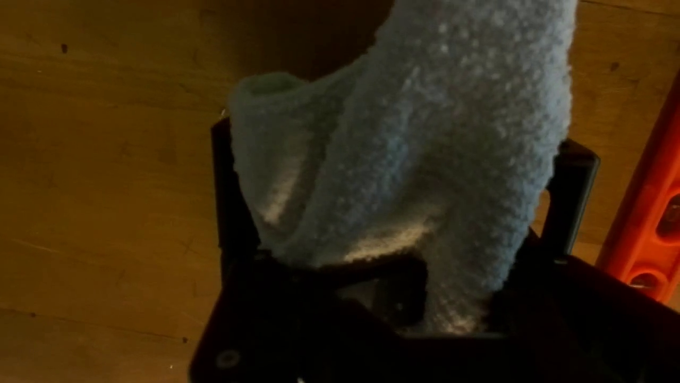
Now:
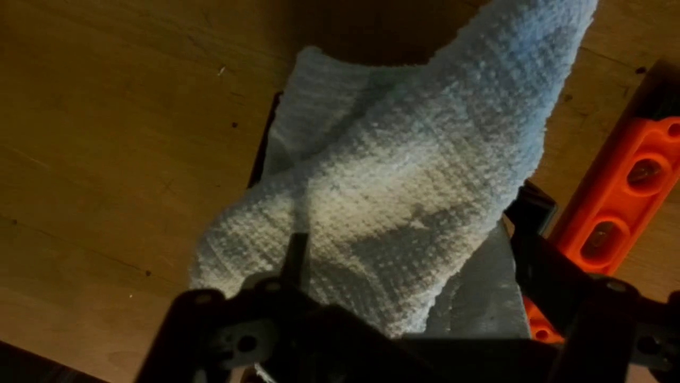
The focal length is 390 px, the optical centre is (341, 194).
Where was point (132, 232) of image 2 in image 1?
[159, 301]
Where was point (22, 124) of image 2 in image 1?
[17, 212]
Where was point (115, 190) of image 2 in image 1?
[132, 262]
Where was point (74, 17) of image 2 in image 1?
[49, 88]
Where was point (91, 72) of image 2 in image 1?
[80, 143]
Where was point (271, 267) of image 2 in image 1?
hidden
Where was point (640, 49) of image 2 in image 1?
out of view
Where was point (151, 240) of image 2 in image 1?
[181, 306]
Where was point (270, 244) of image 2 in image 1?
hidden
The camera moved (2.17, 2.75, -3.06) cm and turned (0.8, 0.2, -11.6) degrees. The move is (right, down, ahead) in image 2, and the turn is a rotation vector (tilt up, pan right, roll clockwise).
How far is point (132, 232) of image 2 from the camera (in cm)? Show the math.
In image 1: (159, 301)
Lens distortion: small
Corrected for the turn = (159, 301) rotated by (-0.8, -0.2, 11.6) degrees = (138, 268)
Shift in y = 268 - 232 = 36 px
Pixels from centre = 268 - 194 = 74 px
Depth = (focal length · move down - pixels from centre · move ahead) / shift = (390 · 2.75 - 74 · (-3.06)) / 36 = (1072.5 - (-226.44)) / 36 = 1298.94 / 36 = 36.1 cm
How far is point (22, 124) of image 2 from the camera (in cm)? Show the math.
In image 1: (17, 212)
Lens distortion: small
Corrected for the turn = (17, 212) rotated by (-0.8, -0.2, 11.6) degrees = (17, 152)
Shift in y = 152 - 124 = 28 px
Pixels from centre = 152 - 194 = -42 px
Depth = (focal length · move down - pixels from centre · move ahead) / shift = (390 · 2.75 - (-42) · (-3.06)) / 28 = (1072.5 - 128.52) / 28 = 943.98 / 28 = 33.7 cm
